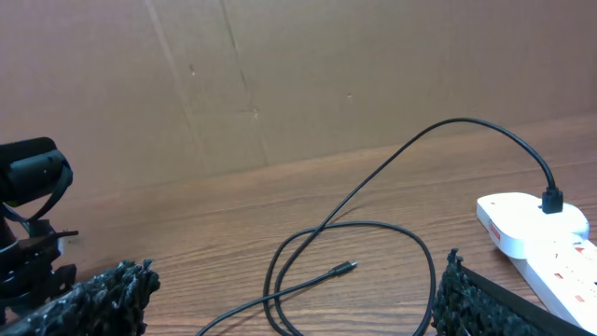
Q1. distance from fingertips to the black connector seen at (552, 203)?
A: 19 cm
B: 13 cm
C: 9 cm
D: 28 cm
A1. D

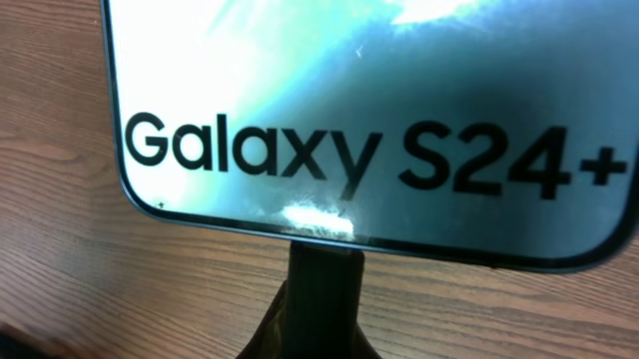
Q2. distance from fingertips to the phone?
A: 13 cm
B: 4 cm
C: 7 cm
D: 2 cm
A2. C

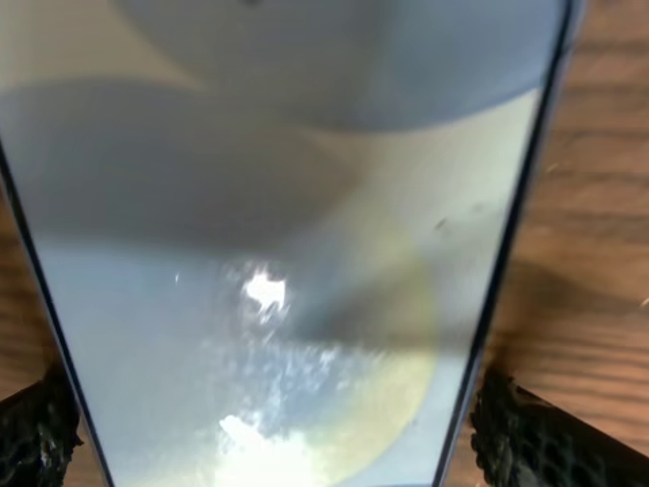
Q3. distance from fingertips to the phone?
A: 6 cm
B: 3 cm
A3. A

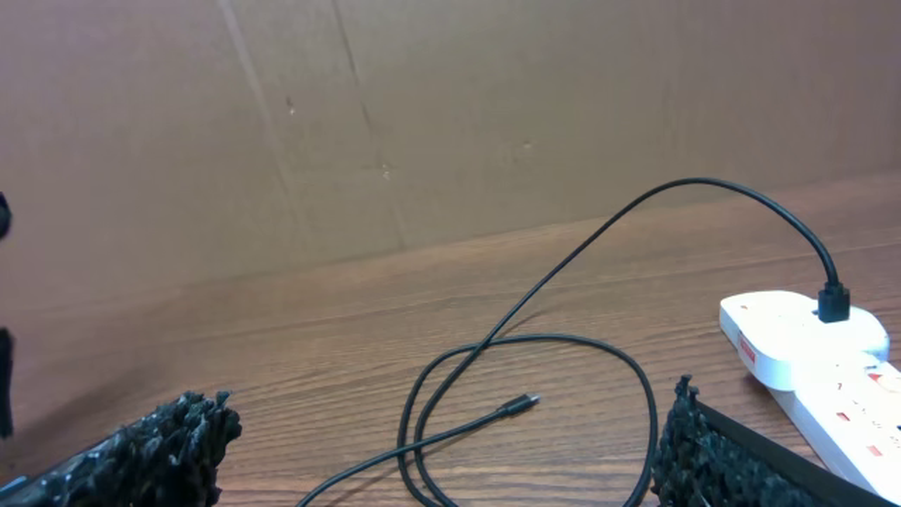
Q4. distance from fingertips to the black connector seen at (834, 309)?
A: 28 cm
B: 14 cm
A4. A

